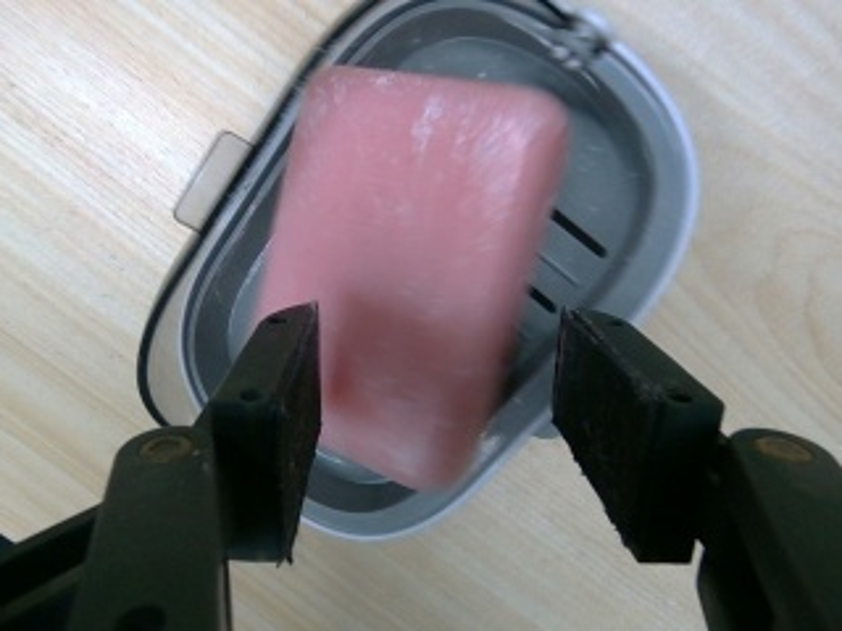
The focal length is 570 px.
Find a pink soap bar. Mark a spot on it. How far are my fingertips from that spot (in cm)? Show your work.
Where the fingertips would meet: at (436, 348), depth ≈ 11.2 cm
Pink soap bar: at (427, 156), depth ≈ 11.2 cm
Ahead = object depth - fingertip depth = 11.2 - 11.2 = 0.0 cm
Right of the fingertips ≈ -0.2 cm
Down from the fingertips ≈ -3.8 cm
Distance = √(ahead² + right² + down²) = √(0.0² + (-0.2)² + (-3.8)²) = 3.8 cm
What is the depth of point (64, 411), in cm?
20.0
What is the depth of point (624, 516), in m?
0.079
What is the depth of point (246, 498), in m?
0.075
